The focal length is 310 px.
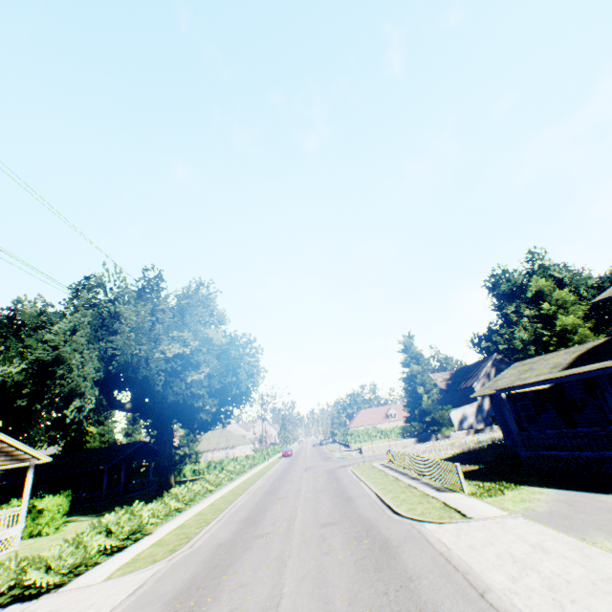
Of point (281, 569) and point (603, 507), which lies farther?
point (603, 507)

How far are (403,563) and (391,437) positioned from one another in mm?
69280

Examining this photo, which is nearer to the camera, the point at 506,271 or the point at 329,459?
the point at 329,459

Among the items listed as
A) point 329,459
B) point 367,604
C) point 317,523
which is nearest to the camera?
point 367,604

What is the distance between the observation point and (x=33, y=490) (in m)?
30.1

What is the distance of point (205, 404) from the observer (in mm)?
27438

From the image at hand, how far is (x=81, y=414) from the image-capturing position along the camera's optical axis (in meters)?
24.0

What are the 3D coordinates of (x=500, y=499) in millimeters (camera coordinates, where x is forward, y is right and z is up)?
(12594, 8009, -7969)

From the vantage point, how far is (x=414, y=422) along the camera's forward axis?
44719 millimetres

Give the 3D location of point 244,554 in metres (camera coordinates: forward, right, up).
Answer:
(10.91, -2.20, -8.85)

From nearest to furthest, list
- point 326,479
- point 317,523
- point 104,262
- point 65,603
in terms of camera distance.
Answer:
point 65,603
point 317,523
point 326,479
point 104,262

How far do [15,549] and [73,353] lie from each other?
12.3 metres

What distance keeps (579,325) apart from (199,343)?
1448 inches

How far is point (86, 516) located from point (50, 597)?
1976cm

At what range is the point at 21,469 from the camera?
3048 cm

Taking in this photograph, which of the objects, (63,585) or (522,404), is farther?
(522,404)

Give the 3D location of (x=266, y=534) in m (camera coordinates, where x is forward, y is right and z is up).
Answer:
(12.87, -1.67, -9.59)

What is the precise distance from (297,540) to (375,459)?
24.5m

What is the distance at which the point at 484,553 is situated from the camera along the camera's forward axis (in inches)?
320

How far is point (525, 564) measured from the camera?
7.18 metres

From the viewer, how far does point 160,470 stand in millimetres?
29625

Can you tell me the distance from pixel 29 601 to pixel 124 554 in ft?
11.3

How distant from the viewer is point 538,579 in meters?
6.50
